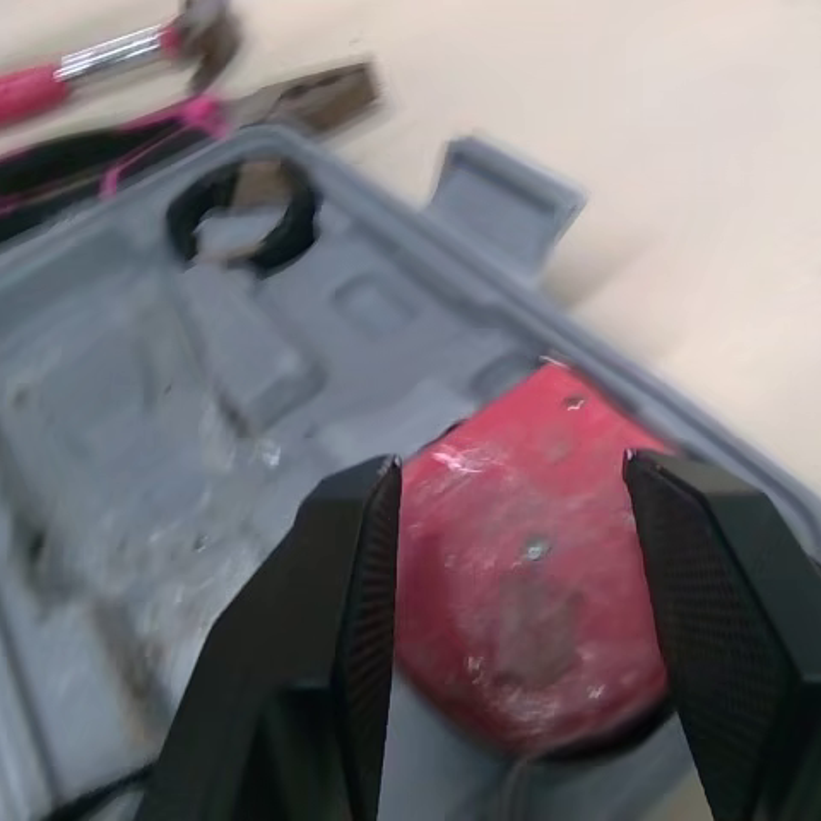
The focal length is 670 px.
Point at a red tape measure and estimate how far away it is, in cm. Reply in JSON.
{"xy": [531, 582], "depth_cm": 10.9}
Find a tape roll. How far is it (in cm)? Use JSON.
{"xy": [190, 224], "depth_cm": 19.8}
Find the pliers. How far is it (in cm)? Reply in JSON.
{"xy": [122, 147], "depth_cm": 25.1}
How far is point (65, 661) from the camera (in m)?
0.12
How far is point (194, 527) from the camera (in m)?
0.14
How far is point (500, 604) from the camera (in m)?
0.11
